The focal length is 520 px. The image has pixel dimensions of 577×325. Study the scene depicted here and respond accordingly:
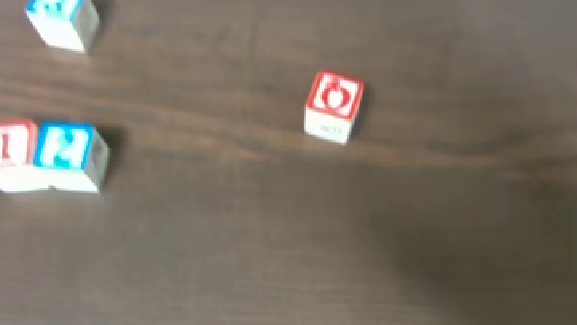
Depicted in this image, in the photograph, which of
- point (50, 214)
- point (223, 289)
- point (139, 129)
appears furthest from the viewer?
point (139, 129)

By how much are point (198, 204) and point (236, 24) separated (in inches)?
5.49

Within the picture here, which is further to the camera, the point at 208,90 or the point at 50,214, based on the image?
the point at 208,90

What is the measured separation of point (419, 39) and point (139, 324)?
26.8cm

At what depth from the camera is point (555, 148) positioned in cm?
33.7

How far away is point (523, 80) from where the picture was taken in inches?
14.21

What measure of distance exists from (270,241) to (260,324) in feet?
0.162

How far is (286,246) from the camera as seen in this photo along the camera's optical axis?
30.9 centimetres

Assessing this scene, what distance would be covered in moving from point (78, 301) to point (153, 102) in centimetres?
13.6

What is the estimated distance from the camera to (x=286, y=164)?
1.093ft

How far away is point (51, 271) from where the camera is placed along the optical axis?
0.997 ft

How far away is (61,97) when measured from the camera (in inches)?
14.01

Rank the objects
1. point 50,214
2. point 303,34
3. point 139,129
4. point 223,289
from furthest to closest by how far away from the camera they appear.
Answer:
point 303,34 → point 139,129 → point 50,214 → point 223,289

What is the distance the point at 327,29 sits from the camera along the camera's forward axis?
1.247ft

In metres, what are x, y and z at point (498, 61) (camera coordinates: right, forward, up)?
(0.151, 0.368, 0.072)

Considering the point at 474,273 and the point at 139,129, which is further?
the point at 139,129

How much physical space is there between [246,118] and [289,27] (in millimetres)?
80

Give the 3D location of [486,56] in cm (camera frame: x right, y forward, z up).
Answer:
(14.3, 37.0, 7.6)

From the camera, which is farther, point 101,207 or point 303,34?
point 303,34

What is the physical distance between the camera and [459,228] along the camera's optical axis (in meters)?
0.313

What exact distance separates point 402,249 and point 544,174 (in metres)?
0.110

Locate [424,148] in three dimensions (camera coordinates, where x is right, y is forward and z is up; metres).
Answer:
(0.090, 0.338, 0.009)

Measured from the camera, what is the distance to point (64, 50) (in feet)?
1.223
